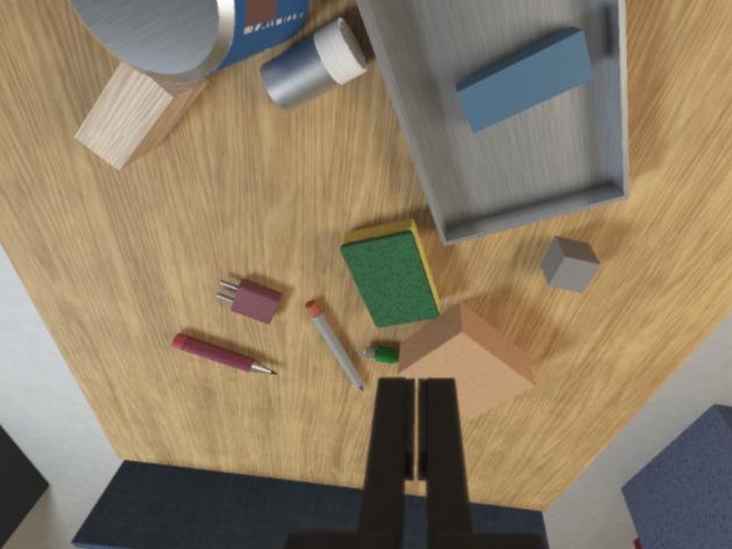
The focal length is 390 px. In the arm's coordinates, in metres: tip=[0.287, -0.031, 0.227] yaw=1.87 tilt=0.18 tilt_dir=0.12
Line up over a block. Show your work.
Block: at (526, 79)
Where the gripper would land: (429, 132)
Offset right in the image: about 0.061 m
Offset up in the image: about 0.042 m
Image right, in the arm's axes = (cos(yaw), sin(yaw)) = (cos(1.87), sin(1.87)) = (-0.295, 0.956)
Image up, in the arm's axes = (-sin(yaw), cos(yaw)) = (-0.956, -0.295)
Move = offset right * image right + offset up * image up = 0.061 * (-0.295, 0.956) + 0.042 * (-0.956, -0.295) = (-0.058, 0.046) m
New position = tip + move = (0.287, -0.031) + (-0.058, 0.046) = (0.229, 0.015) m
Distance to move = sqrt((-0.058)^2 + 0.046^2) = 0.074 m
Lined up already (within 0.02 m)? 0.074 >= 0.02, so no
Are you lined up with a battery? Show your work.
Battery: at (313, 66)
Where the gripper would land: (429, 132)
Offset right in the image: about -0.072 m
Offset up in the image: about 0.048 m
Image right, in the arm's axes = (cos(yaw), sin(yaw)) = (cos(1.87), sin(1.87)) = (-0.295, 0.956)
Image up, in the arm's axes = (-sin(yaw), cos(yaw)) = (-0.956, -0.295)
Move = offset right * image right + offset up * image up = -0.072 * (-0.295, 0.956) + 0.048 * (-0.956, -0.295) = (-0.025, -0.083) m
New position = tip + move = (0.287, -0.031) + (-0.025, -0.083) = (0.262, -0.114) m
Distance to move = sqrt((-0.025)^2 + (-0.083)^2) = 0.087 m
Lined up (within 0.02 m)? 0.087 >= 0.02, so no
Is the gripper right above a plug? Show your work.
Plug: at (252, 300)
Where the gripper would land: (429, 132)
Offset right in the image: about -0.171 m
Offset up in the image: about -0.166 m
Image right, in the arm's axes = (cos(yaw), sin(yaw)) = (cos(1.87), sin(1.87)) = (-0.295, 0.956)
Image up, in the arm's axes = (-sin(yaw), cos(yaw)) = (-0.956, -0.295)
Move = offset right * image right + offset up * image up = -0.171 * (-0.295, 0.956) + (-0.166) * (-0.956, -0.295) = (0.209, -0.115) m
New position = tip + move = (0.287, -0.031) + (0.209, -0.115) = (0.496, -0.146) m
Distance to move = sqrt(0.209^2 + (-0.115)^2) = 0.239 m
Lined up (within 0.02 m)? 0.239 >= 0.02, so no
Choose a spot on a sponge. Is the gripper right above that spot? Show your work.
Sponge: at (391, 273)
Where the gripper would land: (429, 132)
Offset right in the image: about -0.030 m
Offset up in the image: about -0.117 m
Image right, in the arm's axes = (cos(yaw), sin(yaw)) = (cos(1.87), sin(1.87)) = (-0.295, 0.956)
Image up, in the arm's axes = (-sin(yaw), cos(yaw)) = (-0.956, -0.295)
Move = offset right * image right + offset up * image up = -0.030 * (-0.295, 0.956) + (-0.117) * (-0.956, -0.295) = (0.121, 0.006) m
New position = tip + move = (0.287, -0.031) + (0.121, 0.006) = (0.408, -0.025) m
Distance to move = sqrt(0.121^2 + 0.006^2) = 0.121 m
Lined up (within 0.02 m)? 0.121 >= 0.02, so no
